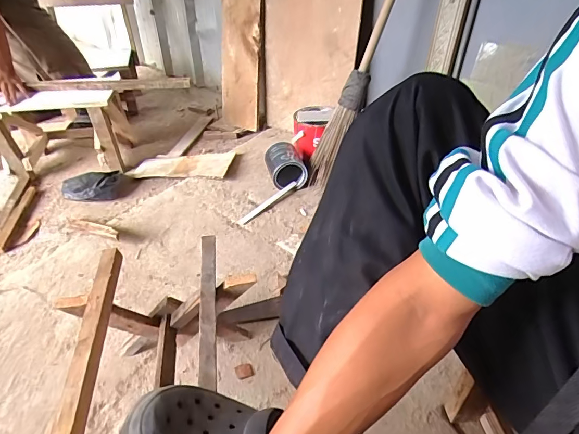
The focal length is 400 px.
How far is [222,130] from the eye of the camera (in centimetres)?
159.2

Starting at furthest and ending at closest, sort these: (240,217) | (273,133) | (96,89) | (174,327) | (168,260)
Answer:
(273,133) → (96,89) → (240,217) → (168,260) → (174,327)

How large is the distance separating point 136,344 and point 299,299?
45.5 cm

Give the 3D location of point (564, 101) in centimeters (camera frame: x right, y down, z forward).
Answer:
(17.1, -7.2, 24.6)

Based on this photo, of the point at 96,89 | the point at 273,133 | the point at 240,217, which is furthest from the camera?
the point at 273,133

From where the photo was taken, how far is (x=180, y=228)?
1.104 metres

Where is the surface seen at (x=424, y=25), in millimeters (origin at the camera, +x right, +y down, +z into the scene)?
(398, -565, 1168)

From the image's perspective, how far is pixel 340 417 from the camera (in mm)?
322

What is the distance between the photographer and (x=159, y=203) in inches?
47.00

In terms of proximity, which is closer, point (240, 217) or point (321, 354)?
point (321, 354)

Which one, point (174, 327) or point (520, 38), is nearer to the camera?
point (174, 327)

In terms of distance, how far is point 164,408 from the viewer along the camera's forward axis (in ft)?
1.399

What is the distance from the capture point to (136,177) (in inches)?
52.57

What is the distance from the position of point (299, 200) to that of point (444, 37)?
60.3 centimetres

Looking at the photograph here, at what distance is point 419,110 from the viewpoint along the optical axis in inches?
14.99

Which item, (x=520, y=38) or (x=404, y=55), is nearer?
(x=520, y=38)

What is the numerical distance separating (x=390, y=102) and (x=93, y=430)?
0.727m

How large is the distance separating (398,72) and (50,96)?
1.095 m

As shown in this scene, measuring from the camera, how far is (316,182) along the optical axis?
1224 mm

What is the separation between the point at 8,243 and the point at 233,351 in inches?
30.35

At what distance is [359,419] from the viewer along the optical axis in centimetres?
32.6

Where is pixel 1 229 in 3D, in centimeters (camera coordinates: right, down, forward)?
(-83.3, 3.5, 114.5)

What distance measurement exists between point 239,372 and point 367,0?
1121 millimetres
